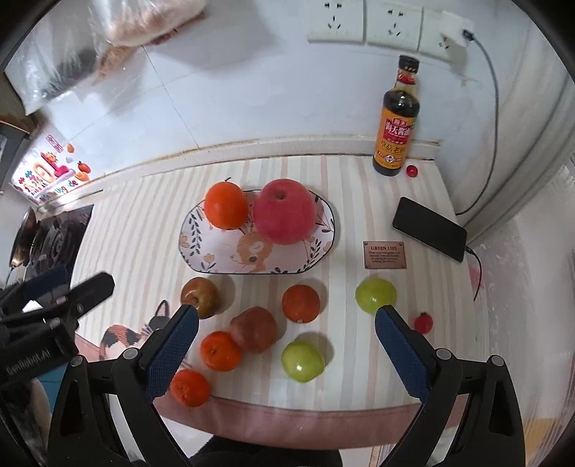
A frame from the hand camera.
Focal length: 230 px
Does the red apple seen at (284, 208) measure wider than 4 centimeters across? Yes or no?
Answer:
yes
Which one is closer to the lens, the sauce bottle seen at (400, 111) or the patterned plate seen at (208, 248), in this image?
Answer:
the sauce bottle
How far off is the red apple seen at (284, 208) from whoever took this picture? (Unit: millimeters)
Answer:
304 millimeters
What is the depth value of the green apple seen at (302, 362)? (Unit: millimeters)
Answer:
257 millimeters
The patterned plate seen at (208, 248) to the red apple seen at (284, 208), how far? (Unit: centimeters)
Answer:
16.6 centimeters
